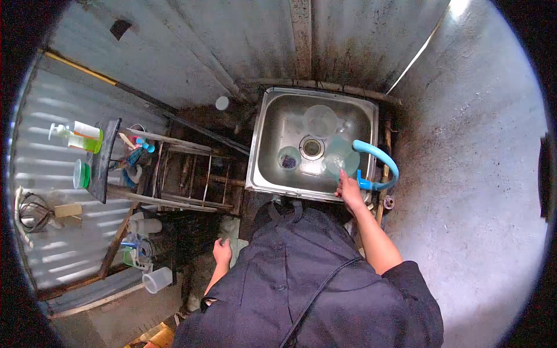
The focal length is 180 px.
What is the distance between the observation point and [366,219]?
0.426 metres

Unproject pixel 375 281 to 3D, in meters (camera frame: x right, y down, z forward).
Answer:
(0.150, 0.161, 0.213)

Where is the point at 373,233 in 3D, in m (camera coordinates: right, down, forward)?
(0.243, 0.145, 0.399)

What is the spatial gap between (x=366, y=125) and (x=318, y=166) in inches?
11.01

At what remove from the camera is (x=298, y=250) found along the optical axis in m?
0.290

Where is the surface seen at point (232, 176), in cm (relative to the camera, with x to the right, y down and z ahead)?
(-35.2, -0.9, 129.7)

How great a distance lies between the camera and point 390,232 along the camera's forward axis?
0.554m

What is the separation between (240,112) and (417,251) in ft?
3.852

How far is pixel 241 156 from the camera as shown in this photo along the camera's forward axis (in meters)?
1.282

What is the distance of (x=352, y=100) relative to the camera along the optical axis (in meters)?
0.654

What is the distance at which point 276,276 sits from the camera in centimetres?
23.9

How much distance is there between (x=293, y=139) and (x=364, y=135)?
0.309m

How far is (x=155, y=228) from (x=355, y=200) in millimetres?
1068

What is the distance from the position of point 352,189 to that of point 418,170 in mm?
237

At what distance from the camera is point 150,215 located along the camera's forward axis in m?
0.876

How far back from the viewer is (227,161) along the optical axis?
4.118 feet

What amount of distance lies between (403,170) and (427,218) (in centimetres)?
24.3

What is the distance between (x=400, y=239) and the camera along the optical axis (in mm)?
471
